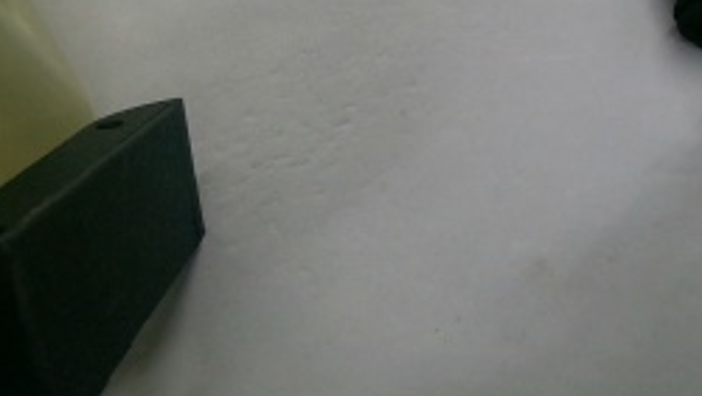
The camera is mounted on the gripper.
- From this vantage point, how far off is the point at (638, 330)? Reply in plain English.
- Close to 8.8 centimetres.
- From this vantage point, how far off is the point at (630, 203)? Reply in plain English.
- Close to 9.5 centimetres.
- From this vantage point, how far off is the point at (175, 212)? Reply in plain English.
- Close to 8.6 centimetres.
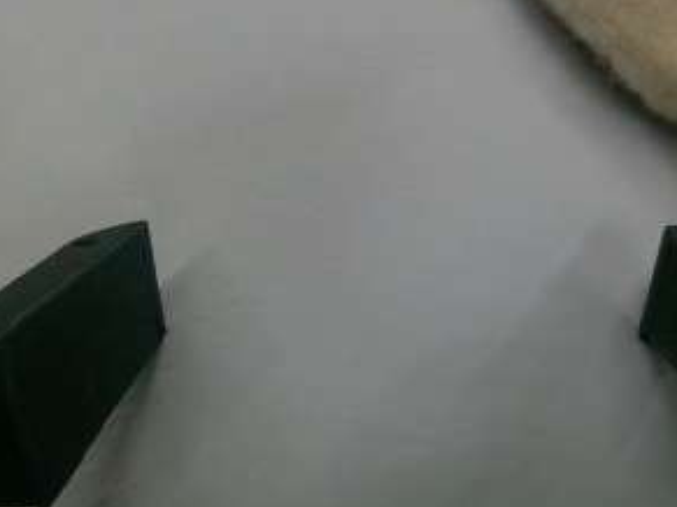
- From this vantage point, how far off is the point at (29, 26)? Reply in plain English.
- Close to 13.3 centimetres.
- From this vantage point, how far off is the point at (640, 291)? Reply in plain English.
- Close to 10.0 centimetres.
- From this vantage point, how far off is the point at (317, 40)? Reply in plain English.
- Close to 13.0 centimetres.
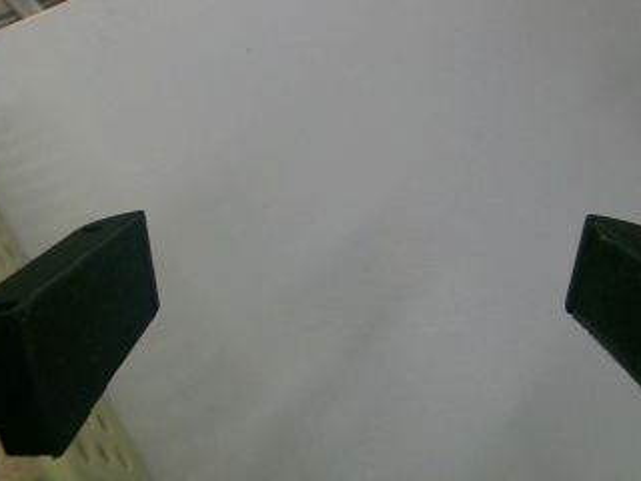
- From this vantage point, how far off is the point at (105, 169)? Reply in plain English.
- Close to 24.6 centimetres.
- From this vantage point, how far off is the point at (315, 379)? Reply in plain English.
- Close to 18.9 centimetres.
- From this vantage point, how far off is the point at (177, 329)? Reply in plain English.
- Close to 20.0 centimetres.
